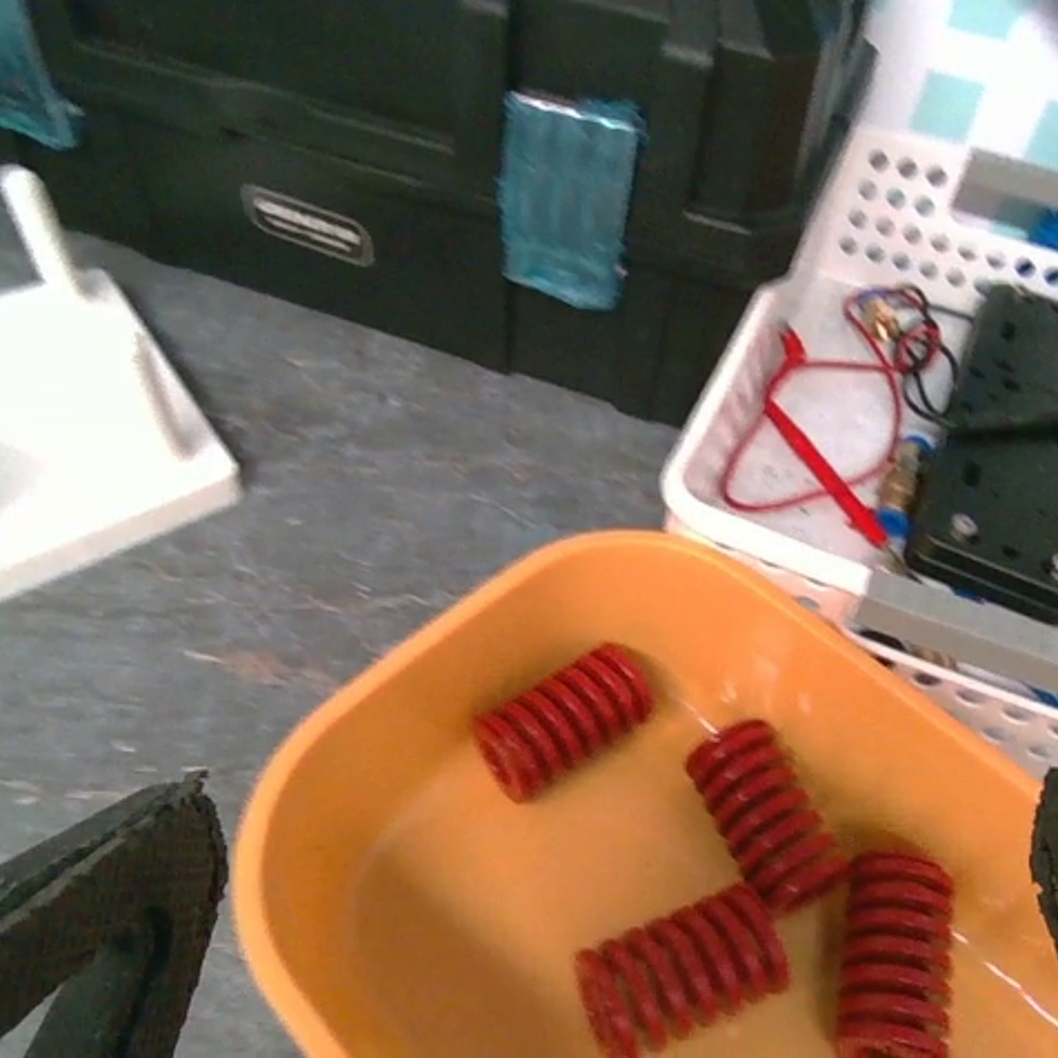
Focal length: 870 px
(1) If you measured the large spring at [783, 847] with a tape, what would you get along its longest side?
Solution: about 5.2 cm
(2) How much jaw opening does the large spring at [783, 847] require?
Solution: about 2.7 cm
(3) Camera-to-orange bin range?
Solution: about 24.4 cm
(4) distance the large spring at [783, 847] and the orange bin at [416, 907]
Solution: about 10.5 cm
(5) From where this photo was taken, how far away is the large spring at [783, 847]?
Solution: about 24.4 cm
